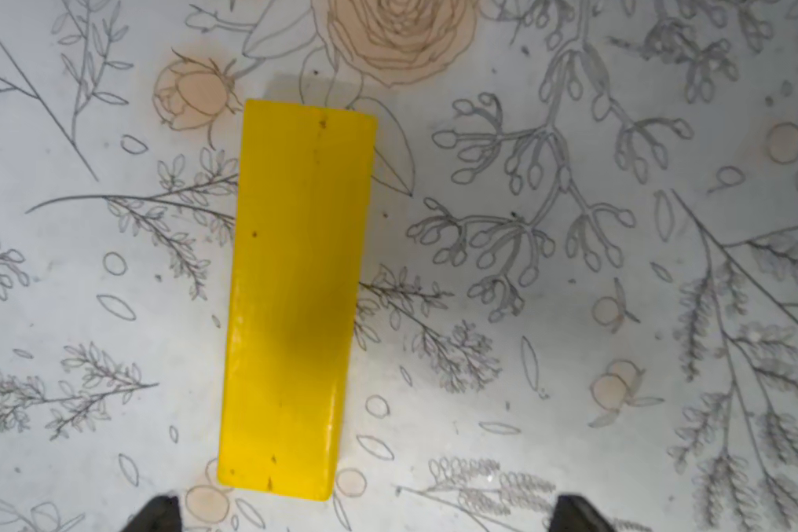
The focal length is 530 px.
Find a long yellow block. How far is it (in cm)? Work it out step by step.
Location: (307, 150)
Edges: (273, 491), (312, 107)
Span in the image = √((312 - 273)² + (491 - 107)²) = 386 px
Physical span ≈ 8.9 cm
Depth = focal length · physical span / span in the image = 530 · 8.9 / 386 = 12.2 cm
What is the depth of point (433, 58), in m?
0.127
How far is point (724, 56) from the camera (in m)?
0.122
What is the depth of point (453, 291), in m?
0.136
